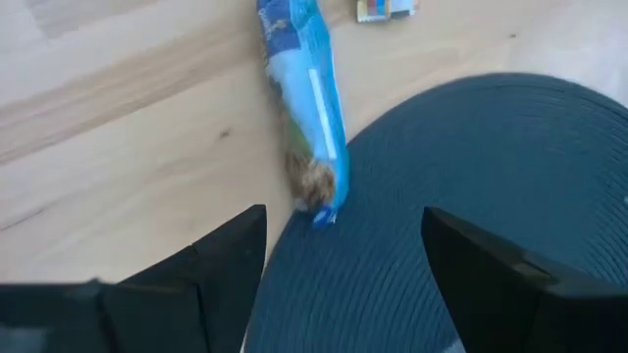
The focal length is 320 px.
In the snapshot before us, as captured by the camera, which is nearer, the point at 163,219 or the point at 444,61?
the point at 163,219

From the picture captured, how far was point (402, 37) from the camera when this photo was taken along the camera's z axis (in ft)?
0.63

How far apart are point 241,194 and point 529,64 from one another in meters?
0.21

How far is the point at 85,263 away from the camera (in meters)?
0.15

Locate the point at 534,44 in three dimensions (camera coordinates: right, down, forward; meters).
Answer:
(0.152, -0.090, 0.216)

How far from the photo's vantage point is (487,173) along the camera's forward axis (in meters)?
0.20

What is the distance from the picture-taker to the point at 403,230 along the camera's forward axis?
0.619 feet

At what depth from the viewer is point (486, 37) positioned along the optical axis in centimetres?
20.7

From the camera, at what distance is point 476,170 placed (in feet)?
0.66

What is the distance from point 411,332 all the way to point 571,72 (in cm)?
21.2

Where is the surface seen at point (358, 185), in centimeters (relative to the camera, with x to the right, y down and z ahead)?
(2.6, 0.6, 18.3)

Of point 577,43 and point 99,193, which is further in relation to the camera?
point 577,43

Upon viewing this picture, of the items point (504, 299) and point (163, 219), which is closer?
point (504, 299)

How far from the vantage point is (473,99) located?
202 mm

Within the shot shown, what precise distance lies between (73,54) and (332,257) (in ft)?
0.55

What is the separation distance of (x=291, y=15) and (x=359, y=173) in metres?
0.09

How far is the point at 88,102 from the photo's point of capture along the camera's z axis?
15.3cm
